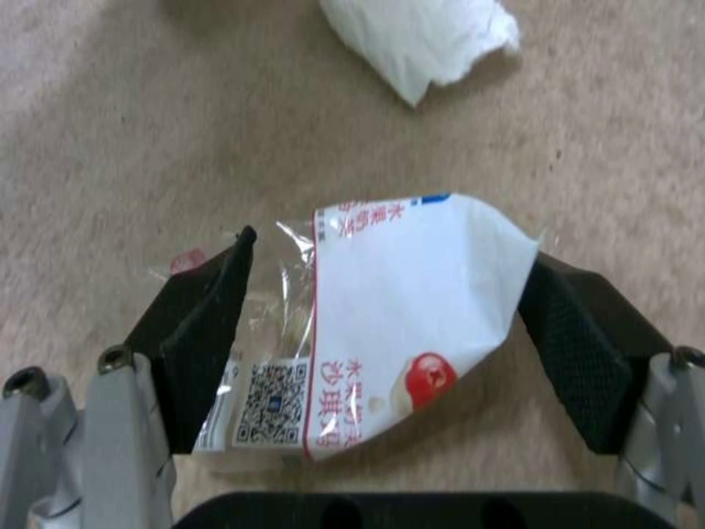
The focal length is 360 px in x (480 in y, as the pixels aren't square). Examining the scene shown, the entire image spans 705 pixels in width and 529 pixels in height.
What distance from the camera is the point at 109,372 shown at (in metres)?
0.075

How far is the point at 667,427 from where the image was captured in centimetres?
7.1

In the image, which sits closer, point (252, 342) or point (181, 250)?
point (252, 342)

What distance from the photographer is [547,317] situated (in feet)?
0.342

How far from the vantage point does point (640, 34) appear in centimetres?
17.1

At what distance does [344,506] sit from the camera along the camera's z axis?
5.1 cm

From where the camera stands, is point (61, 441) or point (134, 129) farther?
point (134, 129)

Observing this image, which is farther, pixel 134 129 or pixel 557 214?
pixel 134 129

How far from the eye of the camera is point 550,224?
13.8cm

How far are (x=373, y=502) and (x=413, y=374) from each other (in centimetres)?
5.4

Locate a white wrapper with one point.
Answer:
[411, 294]

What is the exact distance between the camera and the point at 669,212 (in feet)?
0.428

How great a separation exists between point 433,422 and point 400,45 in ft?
0.448

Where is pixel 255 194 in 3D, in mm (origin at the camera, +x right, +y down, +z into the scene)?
(-47, -26, 175)

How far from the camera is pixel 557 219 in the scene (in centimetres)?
13.8

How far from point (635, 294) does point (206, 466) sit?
0.154 metres

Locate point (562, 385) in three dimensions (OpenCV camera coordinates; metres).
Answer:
(0.058, 0.025, 0.098)

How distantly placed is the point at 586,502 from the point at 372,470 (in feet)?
0.239
